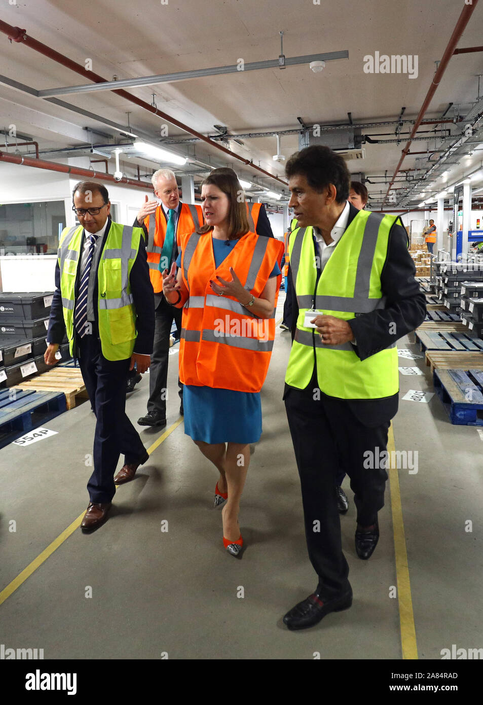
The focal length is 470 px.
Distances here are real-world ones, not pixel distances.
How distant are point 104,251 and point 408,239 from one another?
1.86m

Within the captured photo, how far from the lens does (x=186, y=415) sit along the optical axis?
2648 millimetres

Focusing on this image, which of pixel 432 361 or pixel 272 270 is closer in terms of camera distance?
pixel 272 270

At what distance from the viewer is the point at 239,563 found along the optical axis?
2.59 metres

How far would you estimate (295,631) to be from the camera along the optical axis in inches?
82.8

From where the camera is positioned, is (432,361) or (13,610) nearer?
(13,610)

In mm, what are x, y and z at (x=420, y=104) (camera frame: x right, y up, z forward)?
(3744, 5166, 9820)

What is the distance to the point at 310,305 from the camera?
2039 mm

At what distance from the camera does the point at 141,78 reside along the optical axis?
242 inches

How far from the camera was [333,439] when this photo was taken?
82.1 inches

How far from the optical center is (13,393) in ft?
16.3

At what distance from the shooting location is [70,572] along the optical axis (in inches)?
100

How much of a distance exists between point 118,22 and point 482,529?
6.40 metres

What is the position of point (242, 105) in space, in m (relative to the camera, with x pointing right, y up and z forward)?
(0.02, 4.85, 9.24)

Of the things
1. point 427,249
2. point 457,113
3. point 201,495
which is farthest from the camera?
point 427,249

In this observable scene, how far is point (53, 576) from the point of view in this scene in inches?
99.0

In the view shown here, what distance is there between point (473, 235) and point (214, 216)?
1704cm

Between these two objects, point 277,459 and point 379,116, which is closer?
point 277,459

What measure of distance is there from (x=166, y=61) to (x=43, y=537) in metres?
6.64

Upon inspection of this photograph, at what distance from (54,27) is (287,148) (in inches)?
377

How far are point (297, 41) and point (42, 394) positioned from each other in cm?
551

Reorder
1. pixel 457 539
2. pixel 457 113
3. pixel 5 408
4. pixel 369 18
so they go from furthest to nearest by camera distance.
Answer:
pixel 457 113 → pixel 369 18 → pixel 5 408 → pixel 457 539

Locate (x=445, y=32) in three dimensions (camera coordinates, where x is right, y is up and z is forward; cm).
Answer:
(270, 423, 623)
